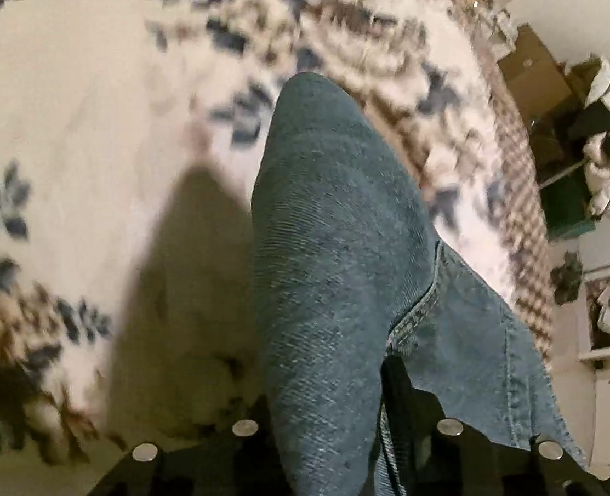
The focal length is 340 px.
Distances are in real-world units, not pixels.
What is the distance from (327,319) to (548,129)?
2.251 m

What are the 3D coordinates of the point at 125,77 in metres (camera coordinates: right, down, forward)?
(-0.130, -0.122, 0.193)

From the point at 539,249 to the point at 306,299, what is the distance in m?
0.510

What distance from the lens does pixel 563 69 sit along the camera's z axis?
155.4cm

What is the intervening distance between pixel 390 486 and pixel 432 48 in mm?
564

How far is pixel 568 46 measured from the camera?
1419 mm

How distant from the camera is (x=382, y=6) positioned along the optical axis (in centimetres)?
41.9

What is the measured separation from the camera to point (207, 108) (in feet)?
0.721

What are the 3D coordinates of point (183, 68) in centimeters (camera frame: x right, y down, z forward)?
(-9.4, -13.5, 21.8)

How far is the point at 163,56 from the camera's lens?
21.2 cm

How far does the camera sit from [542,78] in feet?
4.417

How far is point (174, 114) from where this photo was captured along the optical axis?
0.677 ft

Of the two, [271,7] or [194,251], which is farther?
[271,7]

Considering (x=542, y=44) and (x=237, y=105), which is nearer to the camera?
(x=237, y=105)

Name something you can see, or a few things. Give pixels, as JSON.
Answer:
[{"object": "floral bedspread", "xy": [68, 123]}]

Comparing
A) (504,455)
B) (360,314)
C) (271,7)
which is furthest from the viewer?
(271,7)

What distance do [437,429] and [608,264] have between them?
2871 millimetres

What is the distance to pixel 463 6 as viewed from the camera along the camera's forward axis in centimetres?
75.3
